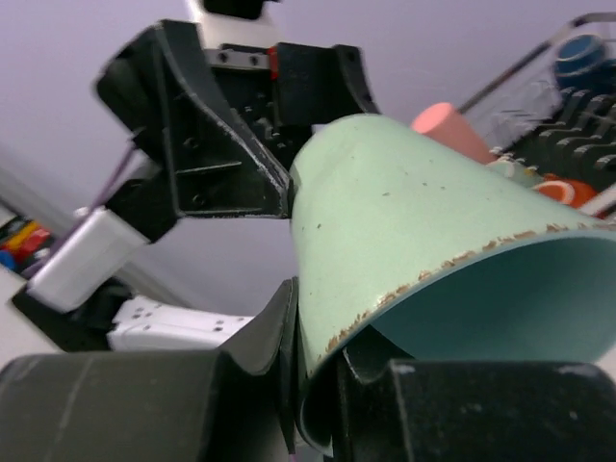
Is the spot at (503, 352) out past 0.08 m from the camera? Write 1 for yes and 0 for no.
1
does the spot at (541, 84) exceed 0.3 m in distance from the camera
Write 1 for yes and 0 for no.
1
please estimate depth for the spot at (398, 190)
[metres] Answer in a sentence.
Its depth is about 0.100 m.
Which is farther away in this picture, the spot at (89, 111) or the spot at (295, 215)? Answer in a sentence.
I think the spot at (89, 111).
Which is farther away in this picture, the spot at (34, 129) or the spot at (571, 195)? Answer in a sentence.
The spot at (34, 129) is further away.
